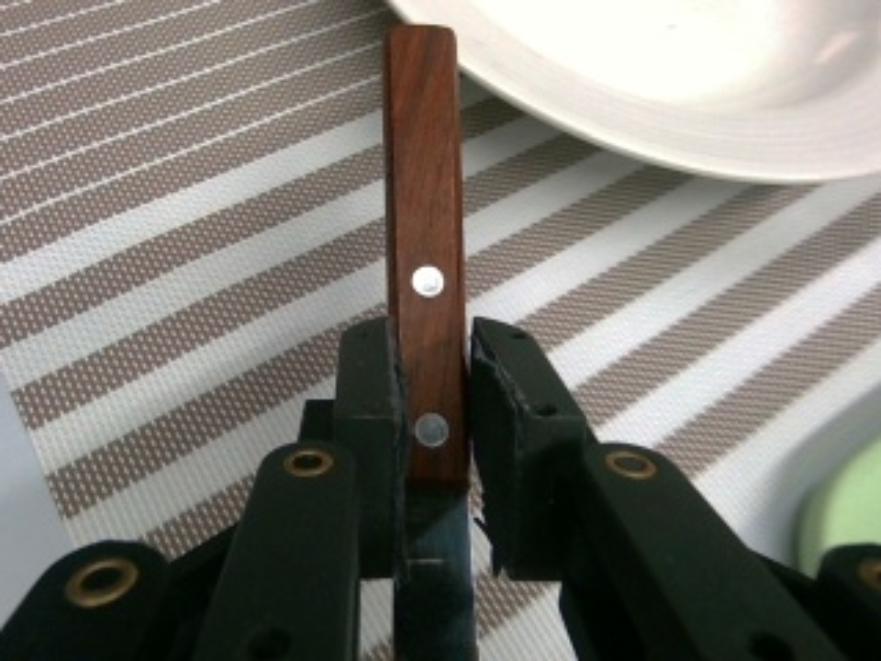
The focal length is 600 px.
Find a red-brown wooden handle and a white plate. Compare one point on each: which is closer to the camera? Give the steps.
Red-brown wooden handle: at (422, 119), depth ~ 10.0 cm
White plate: at (755, 89), depth ~ 18.6 cm
Comparison: 10.0 < 18.6
Closer to the camera: red-brown wooden handle
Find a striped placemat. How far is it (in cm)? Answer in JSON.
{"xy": [141, 136], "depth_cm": 17.1}
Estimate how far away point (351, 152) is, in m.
0.18
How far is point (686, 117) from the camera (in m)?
0.16
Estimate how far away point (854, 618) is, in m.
0.05
